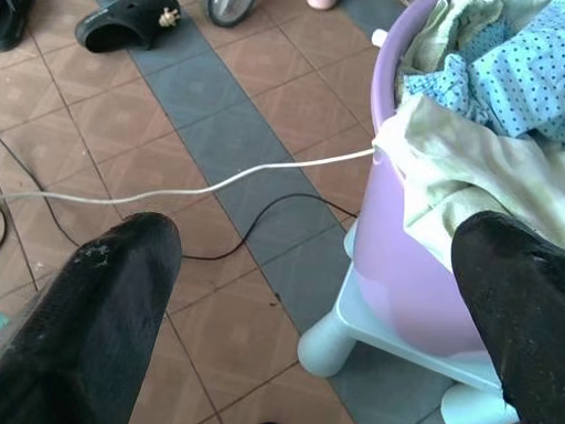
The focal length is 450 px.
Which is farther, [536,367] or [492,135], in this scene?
[492,135]

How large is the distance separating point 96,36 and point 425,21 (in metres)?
0.984

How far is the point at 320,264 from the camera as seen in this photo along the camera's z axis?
2.966ft

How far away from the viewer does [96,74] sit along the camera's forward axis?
3.606 ft

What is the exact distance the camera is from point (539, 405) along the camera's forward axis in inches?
2.78

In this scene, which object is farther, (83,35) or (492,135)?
(83,35)

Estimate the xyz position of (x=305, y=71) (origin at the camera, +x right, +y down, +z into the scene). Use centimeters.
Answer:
(5.6, -35.2, 111.4)

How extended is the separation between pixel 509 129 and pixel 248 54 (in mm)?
949

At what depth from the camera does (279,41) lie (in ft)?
3.784

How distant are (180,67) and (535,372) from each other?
1151 mm

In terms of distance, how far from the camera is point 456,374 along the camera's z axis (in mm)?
535

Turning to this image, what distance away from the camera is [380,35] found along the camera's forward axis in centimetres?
36.3

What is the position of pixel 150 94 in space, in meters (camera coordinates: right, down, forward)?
(-0.320, -0.284, 1.079)

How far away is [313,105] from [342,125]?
87 millimetres

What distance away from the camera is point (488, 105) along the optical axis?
0.960ft

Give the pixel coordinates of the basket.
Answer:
(392, 268)

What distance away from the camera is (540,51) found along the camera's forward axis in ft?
0.923

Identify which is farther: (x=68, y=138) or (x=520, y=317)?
(x=68, y=138)
